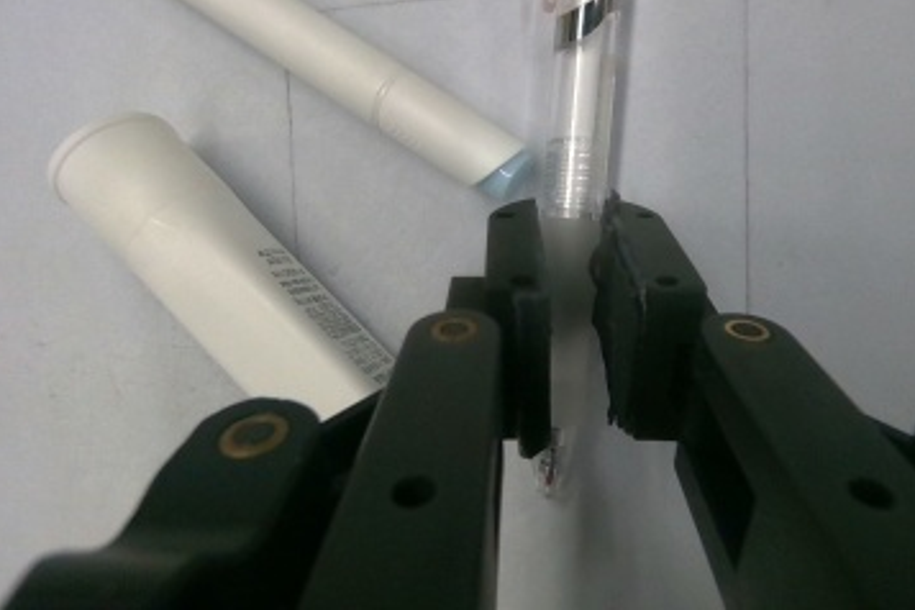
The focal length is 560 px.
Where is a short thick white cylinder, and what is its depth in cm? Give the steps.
Position in the image: (298, 352)
Endpoints: (173, 311), (261, 226)
Size in the image = sqrt((261 - 173)**2 + (311 - 226)**2) = 122 px
Real size ~ 2.2 cm
Depth = focal length * real size / size in the image = 560 * 2.2 / 122 = 10.1 cm
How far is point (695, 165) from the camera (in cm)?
10.5
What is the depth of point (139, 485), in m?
0.13
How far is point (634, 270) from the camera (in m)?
0.08
